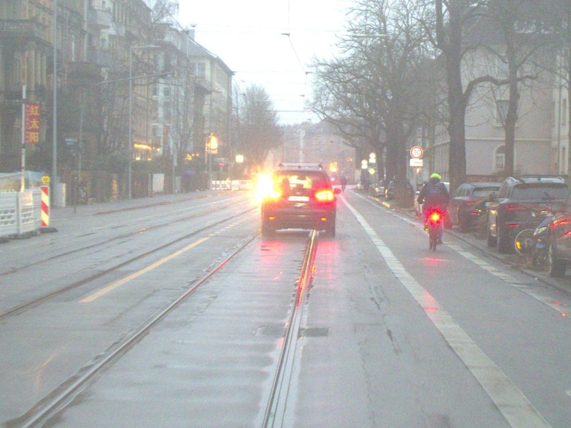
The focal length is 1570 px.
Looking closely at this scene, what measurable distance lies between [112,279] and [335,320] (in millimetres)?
6316

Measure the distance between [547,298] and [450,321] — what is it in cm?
580

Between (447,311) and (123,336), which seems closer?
(123,336)

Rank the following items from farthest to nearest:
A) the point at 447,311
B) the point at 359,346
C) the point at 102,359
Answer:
the point at 447,311 > the point at 359,346 > the point at 102,359

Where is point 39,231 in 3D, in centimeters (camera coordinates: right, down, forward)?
(-577, 41, 3699)

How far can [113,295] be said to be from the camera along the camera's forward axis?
19.6 meters

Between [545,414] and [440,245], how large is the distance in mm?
24465

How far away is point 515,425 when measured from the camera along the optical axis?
1008cm

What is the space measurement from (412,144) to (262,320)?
59243 millimetres

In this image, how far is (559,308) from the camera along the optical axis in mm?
20616

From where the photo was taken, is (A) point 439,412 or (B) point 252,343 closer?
(A) point 439,412

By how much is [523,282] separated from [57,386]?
51.2 ft

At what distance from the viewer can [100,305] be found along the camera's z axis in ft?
59.3

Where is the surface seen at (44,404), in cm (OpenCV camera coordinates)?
(-158, 124, 1039)

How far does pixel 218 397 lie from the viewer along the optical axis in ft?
35.7

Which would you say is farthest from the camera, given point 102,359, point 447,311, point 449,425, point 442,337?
point 447,311

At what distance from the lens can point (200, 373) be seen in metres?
12.1

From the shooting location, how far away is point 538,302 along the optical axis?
2117 centimetres

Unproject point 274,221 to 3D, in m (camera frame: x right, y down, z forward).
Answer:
(-0.28, 0.18, 37.91)

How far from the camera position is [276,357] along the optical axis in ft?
43.4

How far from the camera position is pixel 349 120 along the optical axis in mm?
75167

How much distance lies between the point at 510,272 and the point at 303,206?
1006 centimetres

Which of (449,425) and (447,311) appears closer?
(449,425)
